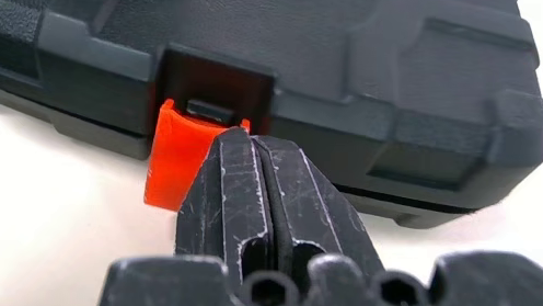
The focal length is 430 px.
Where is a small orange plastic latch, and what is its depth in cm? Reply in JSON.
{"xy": [183, 140], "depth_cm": 12.9}
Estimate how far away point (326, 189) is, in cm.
7.3
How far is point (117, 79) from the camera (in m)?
0.135
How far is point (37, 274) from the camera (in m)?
0.153
